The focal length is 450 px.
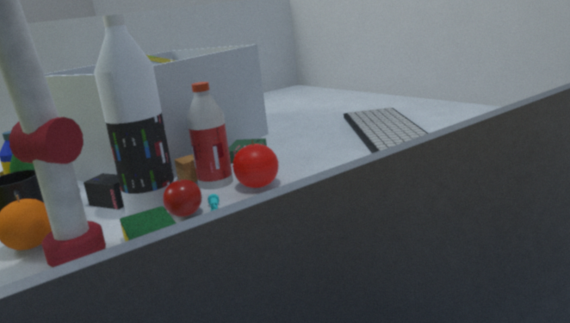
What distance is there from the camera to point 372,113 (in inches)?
44.69

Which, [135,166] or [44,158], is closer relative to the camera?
[44,158]

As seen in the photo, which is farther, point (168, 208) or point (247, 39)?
point (247, 39)

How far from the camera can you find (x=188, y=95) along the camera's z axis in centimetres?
87.7

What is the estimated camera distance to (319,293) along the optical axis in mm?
530

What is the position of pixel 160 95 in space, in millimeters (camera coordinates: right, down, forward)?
(-232, -124, 819)

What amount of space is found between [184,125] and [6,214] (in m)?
0.361

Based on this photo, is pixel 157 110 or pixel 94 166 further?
pixel 94 166

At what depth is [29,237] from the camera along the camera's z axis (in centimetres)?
61.0

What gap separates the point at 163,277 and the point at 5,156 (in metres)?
0.601

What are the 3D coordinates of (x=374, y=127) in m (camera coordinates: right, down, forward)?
(0.198, -0.074, 0.994)

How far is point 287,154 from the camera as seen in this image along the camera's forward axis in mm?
935

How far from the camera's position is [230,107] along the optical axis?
98.2 centimetres

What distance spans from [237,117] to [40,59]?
663 mm

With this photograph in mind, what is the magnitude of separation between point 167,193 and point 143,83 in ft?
0.556

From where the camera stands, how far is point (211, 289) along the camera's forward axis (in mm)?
442

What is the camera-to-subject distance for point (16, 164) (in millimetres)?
760
